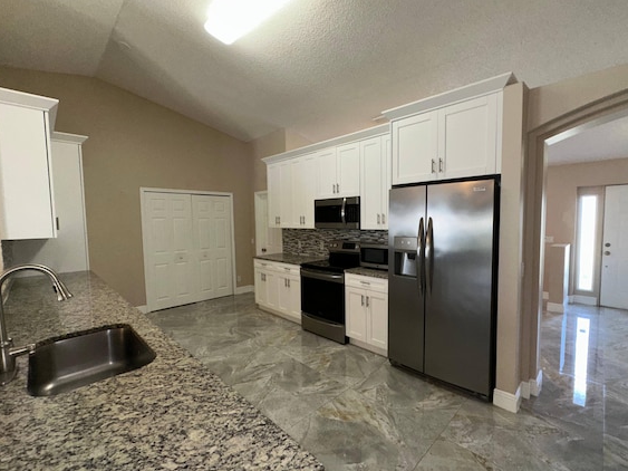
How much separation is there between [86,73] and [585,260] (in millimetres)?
8401

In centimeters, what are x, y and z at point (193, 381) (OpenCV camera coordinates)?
(-41, 50, 102)

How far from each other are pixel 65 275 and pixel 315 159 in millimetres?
3273

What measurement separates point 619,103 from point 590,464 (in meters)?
2.31

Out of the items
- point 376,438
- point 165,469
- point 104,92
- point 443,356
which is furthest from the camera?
point 104,92

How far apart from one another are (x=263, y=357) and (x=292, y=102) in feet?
10.9

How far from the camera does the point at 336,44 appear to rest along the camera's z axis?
2904 millimetres

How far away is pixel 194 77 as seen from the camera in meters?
4.06

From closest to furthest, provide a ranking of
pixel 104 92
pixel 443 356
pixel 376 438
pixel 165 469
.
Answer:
pixel 165 469 < pixel 376 438 < pixel 443 356 < pixel 104 92

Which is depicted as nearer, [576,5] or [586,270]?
[576,5]

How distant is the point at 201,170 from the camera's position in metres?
5.51

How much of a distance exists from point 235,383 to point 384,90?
346cm

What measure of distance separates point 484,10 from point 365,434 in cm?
326

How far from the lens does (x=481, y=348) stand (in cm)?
228

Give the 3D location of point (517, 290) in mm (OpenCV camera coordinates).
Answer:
(1525, 415, 2146)

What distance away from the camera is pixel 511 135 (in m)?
2.13

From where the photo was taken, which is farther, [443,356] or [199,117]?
[199,117]

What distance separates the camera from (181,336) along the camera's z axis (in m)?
3.92

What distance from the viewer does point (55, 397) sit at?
0.95 metres

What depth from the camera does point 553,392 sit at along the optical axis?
2417 mm

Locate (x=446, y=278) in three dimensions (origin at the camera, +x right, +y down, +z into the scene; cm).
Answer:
(112, 36, 242)

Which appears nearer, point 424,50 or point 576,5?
point 576,5

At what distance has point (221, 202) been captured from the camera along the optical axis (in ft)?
19.0
